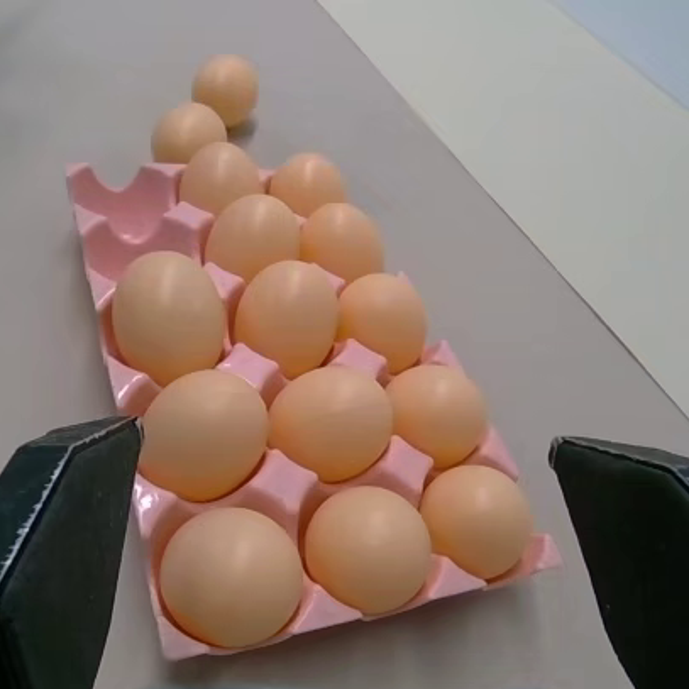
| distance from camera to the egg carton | 31.2 cm |
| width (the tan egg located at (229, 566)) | 4.0 cm |
